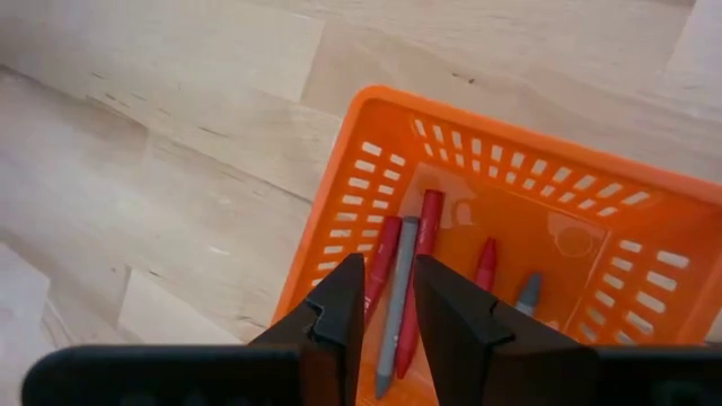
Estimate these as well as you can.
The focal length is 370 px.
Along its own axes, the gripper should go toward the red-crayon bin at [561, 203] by 7.0 cm to the right and 0.6 cm up.
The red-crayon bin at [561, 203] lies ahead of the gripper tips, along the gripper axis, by 4.1 cm.
